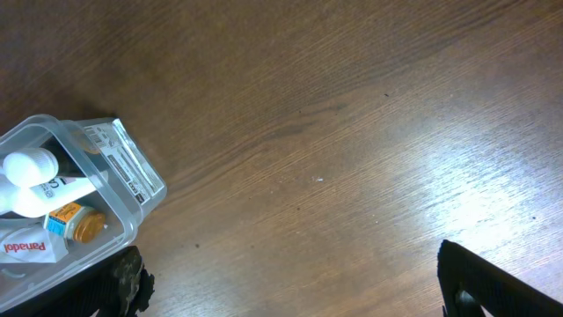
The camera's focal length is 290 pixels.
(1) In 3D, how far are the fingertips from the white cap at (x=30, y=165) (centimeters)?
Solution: ~23.6 centimetres
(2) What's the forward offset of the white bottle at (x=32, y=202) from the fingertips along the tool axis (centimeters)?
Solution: ~13.7 centimetres
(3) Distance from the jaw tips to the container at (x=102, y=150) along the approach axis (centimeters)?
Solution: ~17.2 centimetres
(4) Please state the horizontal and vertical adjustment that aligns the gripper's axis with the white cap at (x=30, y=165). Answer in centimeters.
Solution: 19.7 centimetres left, 2.8 centimetres down
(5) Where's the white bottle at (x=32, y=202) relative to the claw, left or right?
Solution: left
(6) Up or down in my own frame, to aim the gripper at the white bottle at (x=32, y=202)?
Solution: down
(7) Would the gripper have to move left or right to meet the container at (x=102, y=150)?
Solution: left
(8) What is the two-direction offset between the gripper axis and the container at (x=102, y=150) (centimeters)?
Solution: 16.7 centimetres left, 3.3 centimetres down
